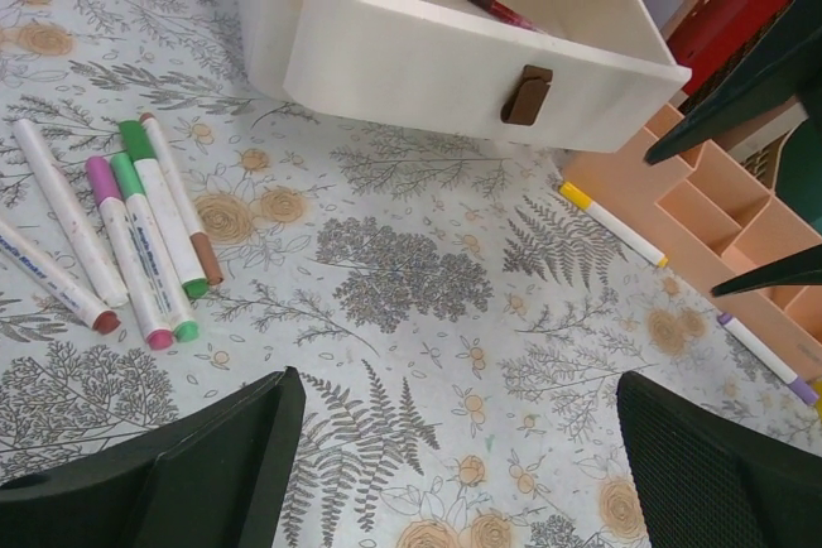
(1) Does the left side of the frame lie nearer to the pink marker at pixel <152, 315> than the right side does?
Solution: yes
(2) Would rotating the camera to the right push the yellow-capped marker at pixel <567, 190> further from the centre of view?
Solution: no
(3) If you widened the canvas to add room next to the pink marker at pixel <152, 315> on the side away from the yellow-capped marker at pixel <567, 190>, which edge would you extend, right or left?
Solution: left
